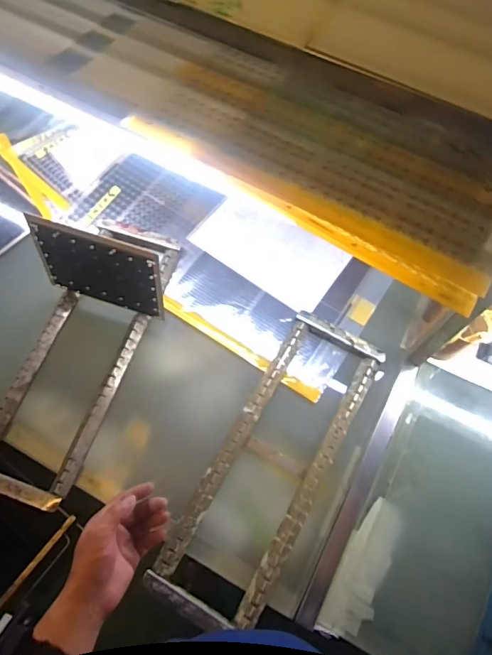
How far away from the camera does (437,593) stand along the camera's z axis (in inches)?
28.18

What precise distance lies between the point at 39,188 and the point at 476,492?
3.510ft

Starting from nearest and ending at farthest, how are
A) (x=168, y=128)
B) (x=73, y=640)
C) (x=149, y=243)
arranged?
(x=73, y=640), (x=168, y=128), (x=149, y=243)

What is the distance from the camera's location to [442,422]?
82.3 cm

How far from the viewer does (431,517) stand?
0.76 meters

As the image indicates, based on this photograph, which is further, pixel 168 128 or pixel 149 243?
pixel 149 243

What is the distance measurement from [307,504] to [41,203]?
0.82 metres

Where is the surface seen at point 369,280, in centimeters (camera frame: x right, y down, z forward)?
(25.6, -9.8, 92.6)

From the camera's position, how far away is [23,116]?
3.489 feet

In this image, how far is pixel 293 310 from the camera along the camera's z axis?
88.8 cm

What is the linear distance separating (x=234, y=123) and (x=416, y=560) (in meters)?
0.76

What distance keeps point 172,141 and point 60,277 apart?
0.37 m

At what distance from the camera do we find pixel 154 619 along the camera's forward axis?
64.8 cm

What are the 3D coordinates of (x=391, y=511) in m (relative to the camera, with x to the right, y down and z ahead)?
(0.248, 0.314, 0.761)

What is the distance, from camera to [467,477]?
79.1cm

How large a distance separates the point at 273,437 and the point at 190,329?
267 millimetres

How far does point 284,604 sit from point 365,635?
0.434 feet

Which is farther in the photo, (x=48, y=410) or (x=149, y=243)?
(x=149, y=243)

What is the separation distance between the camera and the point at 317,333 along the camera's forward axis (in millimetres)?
867

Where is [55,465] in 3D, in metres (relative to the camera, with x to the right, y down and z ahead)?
(-0.335, 0.243, 0.782)

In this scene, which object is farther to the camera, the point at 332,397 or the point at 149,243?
the point at 149,243

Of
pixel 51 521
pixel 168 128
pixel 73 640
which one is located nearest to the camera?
pixel 73 640

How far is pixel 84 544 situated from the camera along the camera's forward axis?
49.5cm
